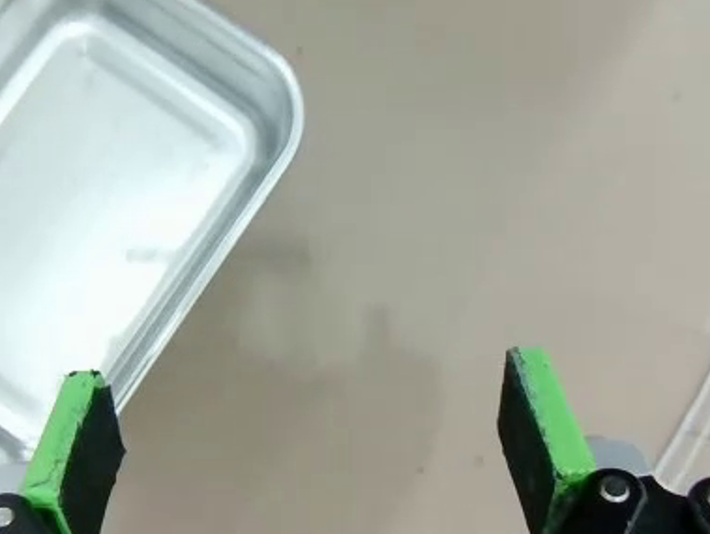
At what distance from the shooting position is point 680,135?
32.4 cm

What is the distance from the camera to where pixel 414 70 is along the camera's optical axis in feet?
0.957

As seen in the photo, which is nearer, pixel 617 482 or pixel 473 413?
pixel 617 482

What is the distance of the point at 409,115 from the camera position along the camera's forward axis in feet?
0.953

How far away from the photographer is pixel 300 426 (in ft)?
0.907

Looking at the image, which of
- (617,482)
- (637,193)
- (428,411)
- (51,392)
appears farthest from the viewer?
(637,193)

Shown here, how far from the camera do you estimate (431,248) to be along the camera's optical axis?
0.291m

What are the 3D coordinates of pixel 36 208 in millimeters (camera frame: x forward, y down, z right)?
(255, -22, -128)

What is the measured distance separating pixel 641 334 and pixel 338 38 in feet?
0.657

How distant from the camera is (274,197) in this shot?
27.7 centimetres

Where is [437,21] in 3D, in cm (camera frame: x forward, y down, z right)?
(29.5, -11.1, 3.9)

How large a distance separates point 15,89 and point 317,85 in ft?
0.423

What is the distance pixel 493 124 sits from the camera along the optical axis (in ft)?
0.982

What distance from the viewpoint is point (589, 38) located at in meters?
0.313

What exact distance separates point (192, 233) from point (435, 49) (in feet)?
0.442

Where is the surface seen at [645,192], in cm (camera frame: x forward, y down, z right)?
(31.7, -3.5, 14.5)

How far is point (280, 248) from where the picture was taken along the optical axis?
0.277 m

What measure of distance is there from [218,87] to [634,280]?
8.39 inches

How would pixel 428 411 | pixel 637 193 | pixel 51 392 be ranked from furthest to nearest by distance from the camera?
pixel 637 193 > pixel 428 411 > pixel 51 392

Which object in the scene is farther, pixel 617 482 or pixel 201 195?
pixel 201 195

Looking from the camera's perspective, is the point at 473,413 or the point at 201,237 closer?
the point at 201,237

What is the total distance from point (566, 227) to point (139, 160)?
0.191 metres
